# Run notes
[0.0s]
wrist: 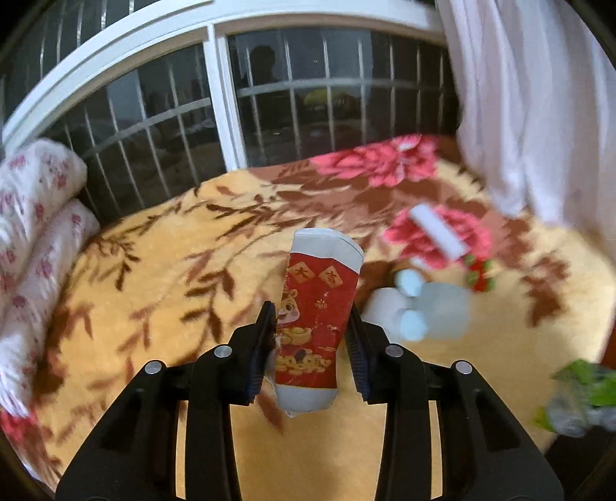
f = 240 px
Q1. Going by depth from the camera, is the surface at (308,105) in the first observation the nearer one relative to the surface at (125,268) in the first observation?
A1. Nope.

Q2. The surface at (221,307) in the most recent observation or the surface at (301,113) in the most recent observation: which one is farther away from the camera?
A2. The surface at (301,113) in the most recent observation.

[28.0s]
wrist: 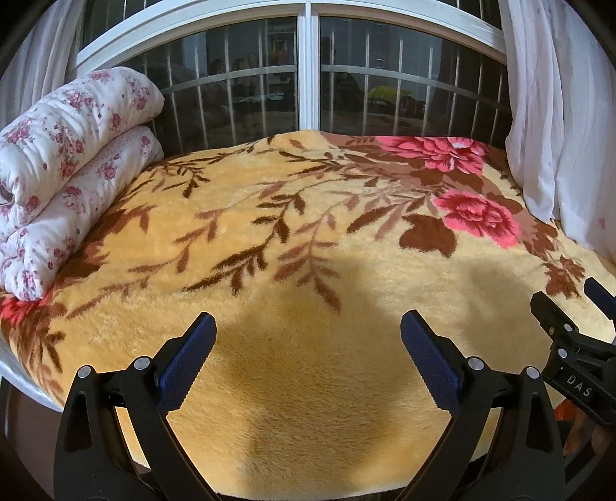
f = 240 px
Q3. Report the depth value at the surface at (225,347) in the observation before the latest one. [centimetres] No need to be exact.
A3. About 8 cm.

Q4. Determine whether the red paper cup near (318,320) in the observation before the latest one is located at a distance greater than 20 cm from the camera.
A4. Nope.

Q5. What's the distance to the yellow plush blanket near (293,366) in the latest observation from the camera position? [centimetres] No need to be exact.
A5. About 16 cm.

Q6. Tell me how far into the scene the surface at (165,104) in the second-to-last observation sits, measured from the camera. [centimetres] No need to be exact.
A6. About 48 cm.

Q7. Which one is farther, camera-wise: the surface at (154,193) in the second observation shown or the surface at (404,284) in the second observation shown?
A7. The surface at (154,193) in the second observation shown.

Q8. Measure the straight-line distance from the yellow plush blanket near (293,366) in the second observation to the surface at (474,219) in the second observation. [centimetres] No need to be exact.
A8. About 39 cm.

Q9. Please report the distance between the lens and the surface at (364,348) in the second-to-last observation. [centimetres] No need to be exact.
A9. About 8 cm.

